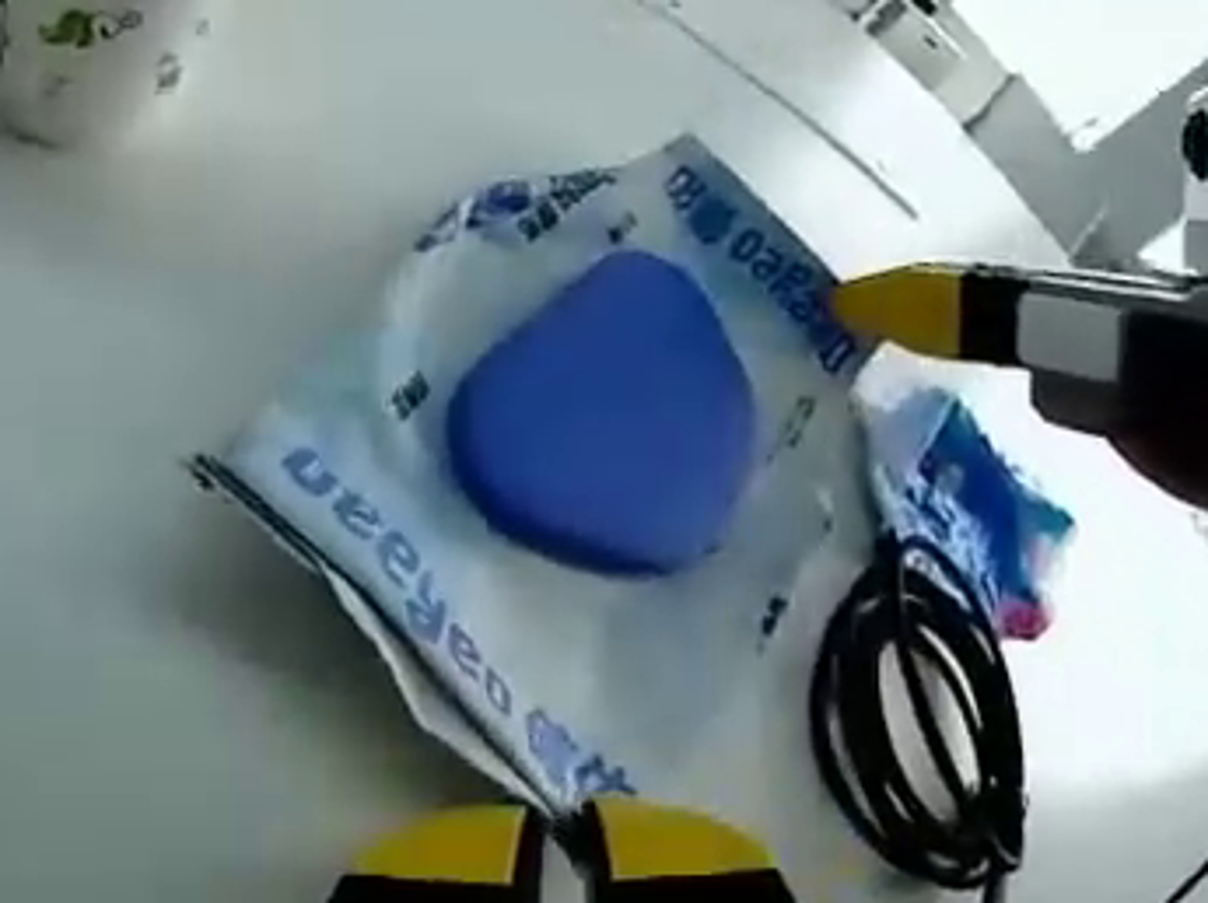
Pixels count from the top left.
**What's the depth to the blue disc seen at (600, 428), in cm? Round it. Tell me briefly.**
From the lens, the blue disc seen at (600, 428) is about 17 cm away.

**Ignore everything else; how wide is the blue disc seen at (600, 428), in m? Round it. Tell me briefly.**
The blue disc seen at (600, 428) has a width of 0.07 m.

